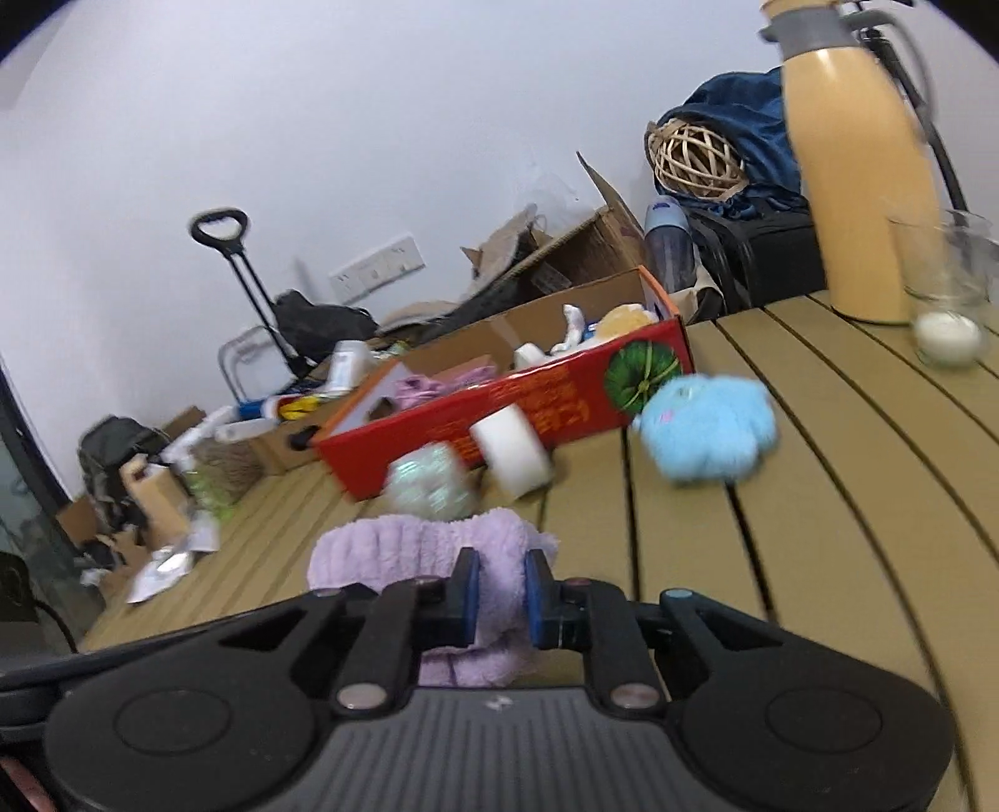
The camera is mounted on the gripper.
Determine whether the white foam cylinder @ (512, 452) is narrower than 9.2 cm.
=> yes
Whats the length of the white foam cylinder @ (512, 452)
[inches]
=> 2.3
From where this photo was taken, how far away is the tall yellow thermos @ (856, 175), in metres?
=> 0.239
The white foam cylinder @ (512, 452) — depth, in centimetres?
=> 29.5
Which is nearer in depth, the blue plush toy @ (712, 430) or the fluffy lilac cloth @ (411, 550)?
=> fluffy lilac cloth
